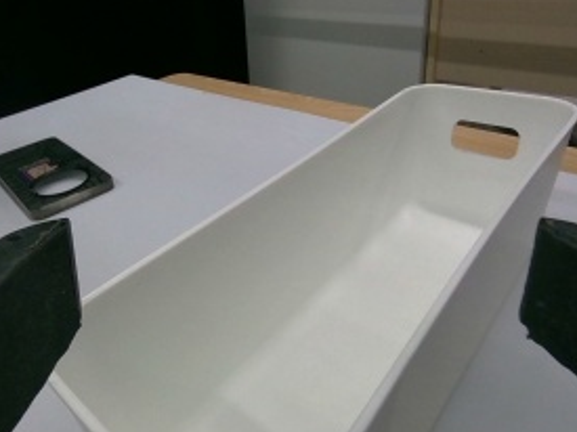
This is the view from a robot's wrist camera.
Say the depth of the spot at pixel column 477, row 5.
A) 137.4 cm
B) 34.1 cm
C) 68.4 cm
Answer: A)
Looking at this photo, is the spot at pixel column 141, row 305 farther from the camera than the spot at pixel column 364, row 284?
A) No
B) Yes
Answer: A)
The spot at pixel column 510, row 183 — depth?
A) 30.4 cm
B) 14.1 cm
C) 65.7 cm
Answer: A)
